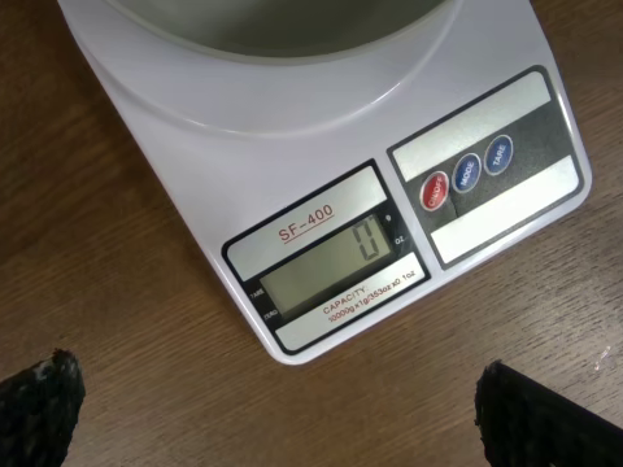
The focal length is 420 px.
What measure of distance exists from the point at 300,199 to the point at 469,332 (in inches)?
4.11

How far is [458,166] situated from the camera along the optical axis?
168 mm

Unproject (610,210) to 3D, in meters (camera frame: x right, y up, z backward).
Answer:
(0.136, 0.010, -0.199)

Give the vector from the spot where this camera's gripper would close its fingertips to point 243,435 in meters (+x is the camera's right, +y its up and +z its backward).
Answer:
(-0.025, -0.060, -0.098)

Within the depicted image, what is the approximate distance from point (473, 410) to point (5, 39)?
0.861 feet

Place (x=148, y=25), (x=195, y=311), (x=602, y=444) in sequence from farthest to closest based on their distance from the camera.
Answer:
1. (x=195, y=311)
2. (x=148, y=25)
3. (x=602, y=444)

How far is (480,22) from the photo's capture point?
15.9 cm

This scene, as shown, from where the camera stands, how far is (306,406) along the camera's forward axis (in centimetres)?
19.5

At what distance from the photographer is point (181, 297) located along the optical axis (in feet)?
0.598

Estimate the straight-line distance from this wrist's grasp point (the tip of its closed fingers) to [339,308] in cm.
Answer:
8.0

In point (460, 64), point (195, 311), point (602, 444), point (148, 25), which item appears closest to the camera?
point (602, 444)

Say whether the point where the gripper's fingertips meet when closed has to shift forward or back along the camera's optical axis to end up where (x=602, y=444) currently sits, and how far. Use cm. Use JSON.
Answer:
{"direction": "back", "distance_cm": 3.0}

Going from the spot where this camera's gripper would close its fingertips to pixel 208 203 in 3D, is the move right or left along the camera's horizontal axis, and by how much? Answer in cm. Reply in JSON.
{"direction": "left", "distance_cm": 3.2}

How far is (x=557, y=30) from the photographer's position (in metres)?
0.187

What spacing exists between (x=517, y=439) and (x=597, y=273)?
15.0 cm

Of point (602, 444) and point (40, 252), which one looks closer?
point (602, 444)

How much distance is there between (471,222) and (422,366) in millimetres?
72

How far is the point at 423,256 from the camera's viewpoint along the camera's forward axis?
0.175 metres

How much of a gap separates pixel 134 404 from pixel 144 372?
0.62 inches

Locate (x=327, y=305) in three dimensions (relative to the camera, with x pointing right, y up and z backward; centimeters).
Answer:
(0.6, -2.9, -17.2)

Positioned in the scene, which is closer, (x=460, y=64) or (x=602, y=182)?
(x=460, y=64)

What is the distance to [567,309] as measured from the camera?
0.665ft

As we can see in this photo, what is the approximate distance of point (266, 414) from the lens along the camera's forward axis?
193mm

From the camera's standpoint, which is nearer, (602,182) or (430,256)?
(430,256)

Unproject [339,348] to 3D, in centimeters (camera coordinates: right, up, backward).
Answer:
(1.2, -5.2, -19.3)

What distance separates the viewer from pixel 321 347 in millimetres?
175
